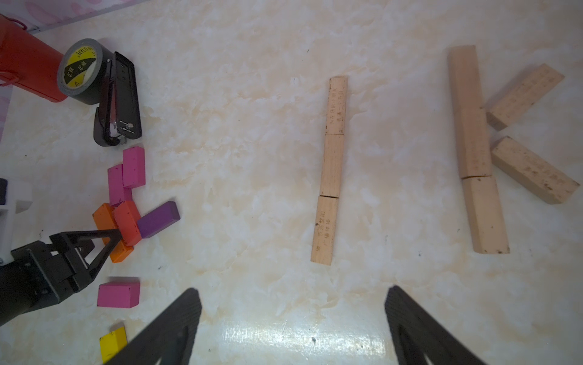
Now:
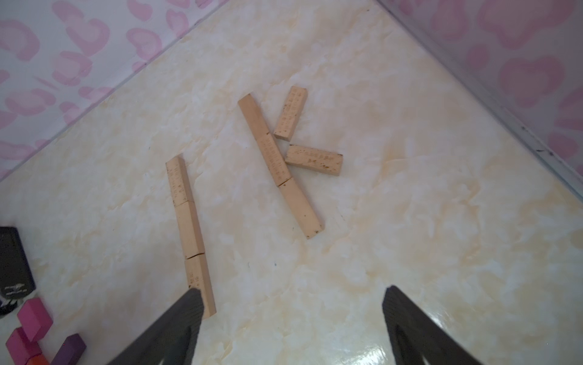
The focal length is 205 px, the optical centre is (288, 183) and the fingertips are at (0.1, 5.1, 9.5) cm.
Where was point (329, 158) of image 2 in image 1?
[558, 179]
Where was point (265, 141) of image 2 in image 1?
[473, 116]
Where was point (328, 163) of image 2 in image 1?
[553, 184]
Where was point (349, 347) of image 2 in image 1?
out of view
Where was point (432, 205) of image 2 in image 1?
out of view
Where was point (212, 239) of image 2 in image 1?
[352, 189]
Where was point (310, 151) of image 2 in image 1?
[534, 158]
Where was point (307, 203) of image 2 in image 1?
[499, 215]
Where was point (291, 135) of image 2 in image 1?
[509, 125]
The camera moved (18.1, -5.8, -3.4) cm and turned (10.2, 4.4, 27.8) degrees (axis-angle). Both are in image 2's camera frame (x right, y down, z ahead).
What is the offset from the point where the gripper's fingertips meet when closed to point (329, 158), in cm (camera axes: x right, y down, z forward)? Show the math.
Same point in image 1: (558, 179)
Lens distortion: small
With the camera's turn undone = (558, 179) rotated by (-10.2, -4.4, -27.8) degrees = (490, 105)
Disparity in x = 490 - 329 = 161 px
Pixels from centre = 490 - 288 = 202 px
Depth = (focal length * move right - pixels from centre * move ahead) / disparity = (205 * 18.1 - 202 * (-3.4)) / 161 = (3710.5 - (-686.8)) / 161 = 4397.3 / 161 = 27.3 cm
Right of the camera: about 5.4 cm
Down from the camera: about -3.1 cm
From the fingertips = (right, down, depth) - fingertips = (5.4, -3.1, 27.3) - (0.1, 5.1, 9.5) = (5.3, -8.2, 17.8) cm
Would closing now pinch that exact spot? no
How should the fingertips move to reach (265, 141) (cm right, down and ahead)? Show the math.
Same point in image 1: (473, 116)
Lens distortion: small
With the camera's turn undone = (473, 116) rotated by (-10.2, -4.4, -27.8) degrees = (398, 91)
Disparity in x = 398 - 265 = 133 px
Pixels from centre = 398 - 288 = 110 px
Depth = (focal length * move right - pixels from centre * move ahead) / disparity = (205 * 18.1 - 110 * (-3.4)) / 133 = (3710.5 - (-374)) / 133 = 4084.5 / 133 = 30.7 cm
Right of the camera: about -3.6 cm
Down from the camera: about -5.8 cm
From the fingertips = (right, down, depth) - fingertips = (-3.6, -5.8, 30.7) - (0.1, 5.1, 9.5) = (-3.7, -10.9, 21.2) cm
Would closing now pinch that exact spot? no
